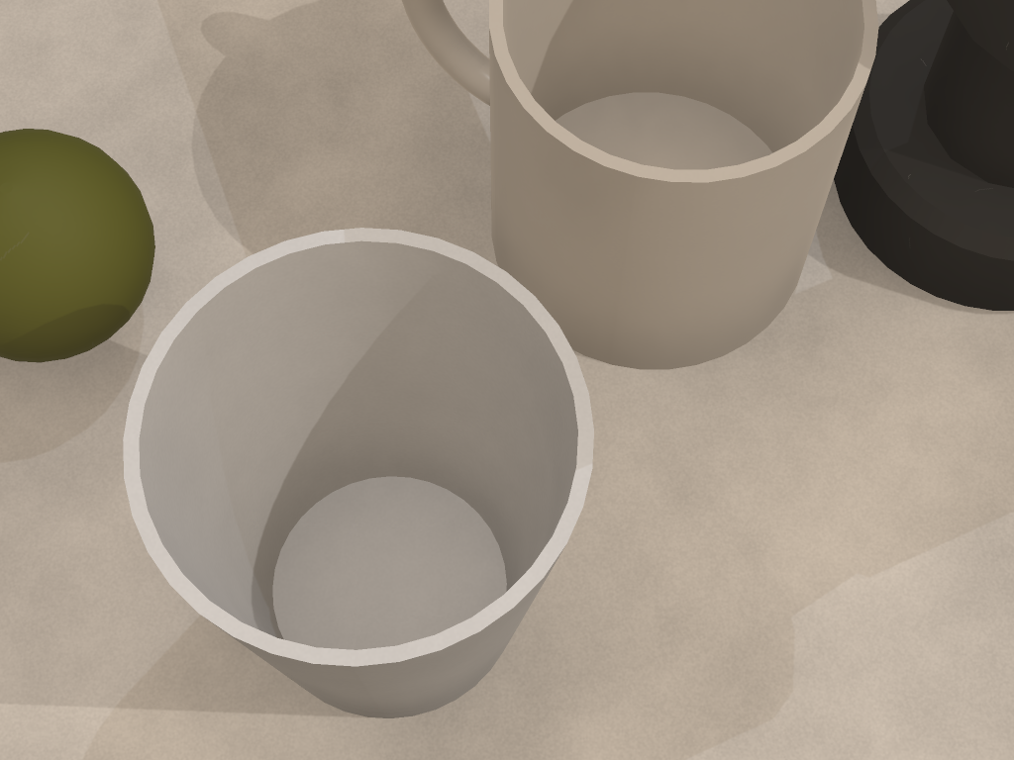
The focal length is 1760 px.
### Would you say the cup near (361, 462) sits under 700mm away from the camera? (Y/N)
Y.

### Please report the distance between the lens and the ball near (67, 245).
404mm.

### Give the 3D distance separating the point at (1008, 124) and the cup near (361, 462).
171mm.

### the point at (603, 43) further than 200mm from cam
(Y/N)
Y.

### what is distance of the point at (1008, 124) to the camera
406mm.

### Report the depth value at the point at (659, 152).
468mm.

